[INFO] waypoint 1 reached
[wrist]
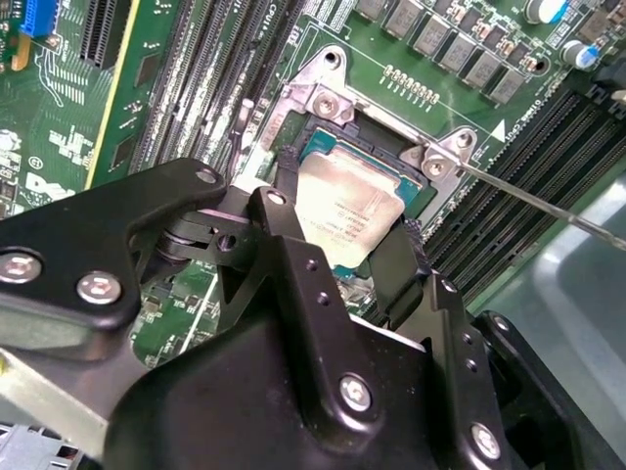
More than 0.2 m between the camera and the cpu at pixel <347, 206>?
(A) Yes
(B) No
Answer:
(B) No
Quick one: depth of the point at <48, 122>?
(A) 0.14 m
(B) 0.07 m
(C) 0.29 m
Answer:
(A) 0.14 m
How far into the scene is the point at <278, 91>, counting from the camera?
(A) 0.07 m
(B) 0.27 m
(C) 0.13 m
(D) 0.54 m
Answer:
(C) 0.13 m
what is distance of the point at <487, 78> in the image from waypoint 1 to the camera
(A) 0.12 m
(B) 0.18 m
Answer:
(A) 0.12 m
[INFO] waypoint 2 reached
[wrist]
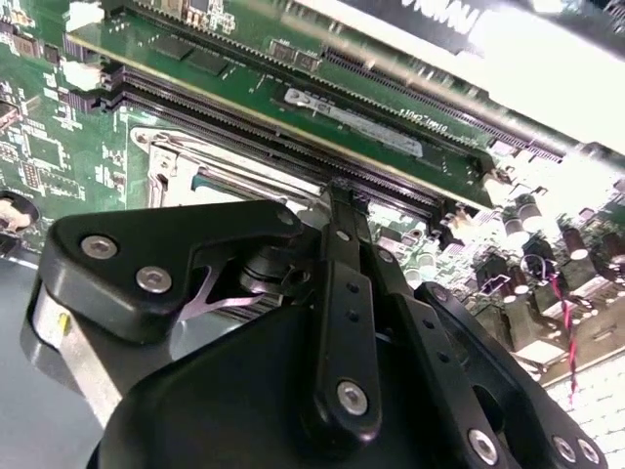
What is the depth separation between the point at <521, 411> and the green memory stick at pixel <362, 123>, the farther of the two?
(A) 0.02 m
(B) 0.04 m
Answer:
(B) 0.04 m
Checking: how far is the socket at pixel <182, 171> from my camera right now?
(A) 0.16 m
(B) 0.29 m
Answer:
(A) 0.16 m
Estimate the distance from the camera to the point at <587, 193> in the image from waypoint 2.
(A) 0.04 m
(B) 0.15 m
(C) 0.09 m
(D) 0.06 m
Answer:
(B) 0.15 m
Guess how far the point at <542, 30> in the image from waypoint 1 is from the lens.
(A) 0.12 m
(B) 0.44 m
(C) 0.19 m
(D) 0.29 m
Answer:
(A) 0.12 m
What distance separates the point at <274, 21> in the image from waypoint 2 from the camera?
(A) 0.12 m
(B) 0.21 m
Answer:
(A) 0.12 m
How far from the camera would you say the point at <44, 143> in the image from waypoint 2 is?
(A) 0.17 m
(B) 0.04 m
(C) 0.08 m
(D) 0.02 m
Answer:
(A) 0.17 m
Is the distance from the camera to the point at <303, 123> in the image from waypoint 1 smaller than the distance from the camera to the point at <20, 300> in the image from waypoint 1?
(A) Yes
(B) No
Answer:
(B) No
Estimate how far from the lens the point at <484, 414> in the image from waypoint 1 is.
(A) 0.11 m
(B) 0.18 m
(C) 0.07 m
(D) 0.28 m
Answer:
(C) 0.07 m
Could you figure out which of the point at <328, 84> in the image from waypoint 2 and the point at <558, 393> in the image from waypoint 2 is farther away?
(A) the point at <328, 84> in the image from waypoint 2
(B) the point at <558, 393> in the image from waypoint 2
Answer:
(B) the point at <558, 393> in the image from waypoint 2
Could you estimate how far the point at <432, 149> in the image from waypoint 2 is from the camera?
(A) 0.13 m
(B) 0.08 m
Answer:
(A) 0.13 m
